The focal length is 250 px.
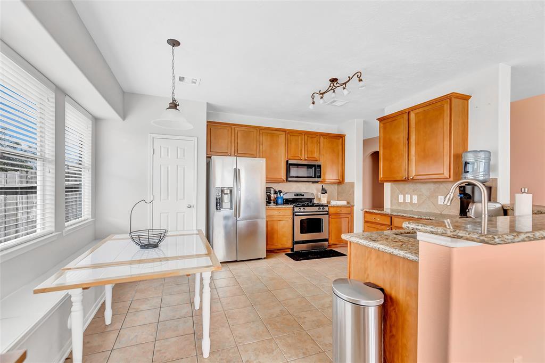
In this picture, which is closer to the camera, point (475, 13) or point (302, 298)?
point (475, 13)

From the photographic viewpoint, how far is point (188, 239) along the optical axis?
234 cm

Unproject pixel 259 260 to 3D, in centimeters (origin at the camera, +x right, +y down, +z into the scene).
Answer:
(-22, 136, 429)

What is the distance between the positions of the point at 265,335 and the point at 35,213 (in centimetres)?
213

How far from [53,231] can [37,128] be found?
896mm

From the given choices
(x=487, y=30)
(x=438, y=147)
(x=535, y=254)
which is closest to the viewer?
(x=535, y=254)

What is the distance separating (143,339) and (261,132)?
365 cm

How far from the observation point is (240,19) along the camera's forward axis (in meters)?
2.06

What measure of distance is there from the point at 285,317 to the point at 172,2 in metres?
2.83

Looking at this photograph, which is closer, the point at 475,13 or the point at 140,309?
the point at 475,13

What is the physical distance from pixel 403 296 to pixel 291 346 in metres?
1.04

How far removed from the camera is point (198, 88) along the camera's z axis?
3.48m

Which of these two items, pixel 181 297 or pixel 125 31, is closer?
pixel 125 31

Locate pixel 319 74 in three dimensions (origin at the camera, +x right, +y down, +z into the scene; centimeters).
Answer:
(57, -131, 305)

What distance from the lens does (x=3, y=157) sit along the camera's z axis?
1.67m

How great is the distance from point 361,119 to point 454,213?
2658 mm

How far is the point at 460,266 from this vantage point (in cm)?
111

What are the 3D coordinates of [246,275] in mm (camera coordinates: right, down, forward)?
(-374, 1332, 3547)

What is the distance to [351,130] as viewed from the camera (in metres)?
5.32

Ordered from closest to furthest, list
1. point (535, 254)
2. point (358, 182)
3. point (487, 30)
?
1. point (535, 254)
2. point (487, 30)
3. point (358, 182)

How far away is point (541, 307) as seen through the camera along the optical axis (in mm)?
1326

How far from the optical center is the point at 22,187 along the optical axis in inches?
73.1

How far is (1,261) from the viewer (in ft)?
5.08
